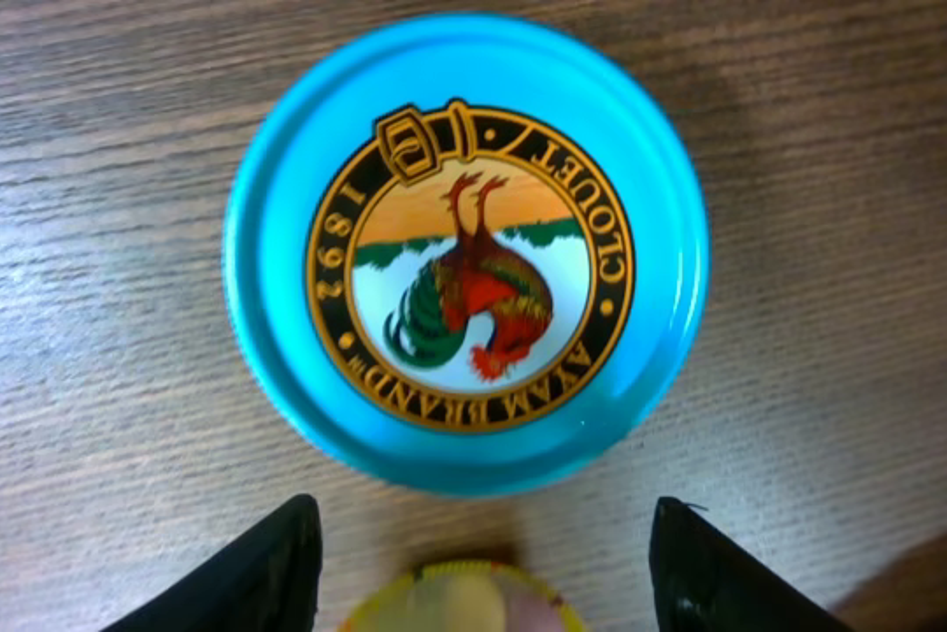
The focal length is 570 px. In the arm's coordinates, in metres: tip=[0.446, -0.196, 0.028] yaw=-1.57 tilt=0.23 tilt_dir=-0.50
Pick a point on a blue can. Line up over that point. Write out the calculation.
Blue can: pixel (465, 244)
Spot straight below the gripper: (468, 435)
Gap right in the image ≈ -0.003 m
Gap up in the image ≈ 0.046 m
Image right, in the arm's axes = (cos(yaw), sin(yaw)) = (cos(-1.57), sin(-1.57)) = (0.001, -1.000)
Image up, in the arm's axes = (-sin(yaw), cos(yaw)) = (1.000, 0.001)
Move = gap right * image right + gap up * image up = -0.003 * (0.001, -1.000) + 0.046 * (1.000, 0.001) = (0.046, 0.003) m
Goal = tip + move = (0.446, -0.196) + (0.046, 0.003) = (0.492, -0.193) m
Distance to move = sqrt(0.046^2 + 0.003^2) = 0.046 m
Lined up before the move (within 0.02 m)? 0.046 >= 0.02, so no
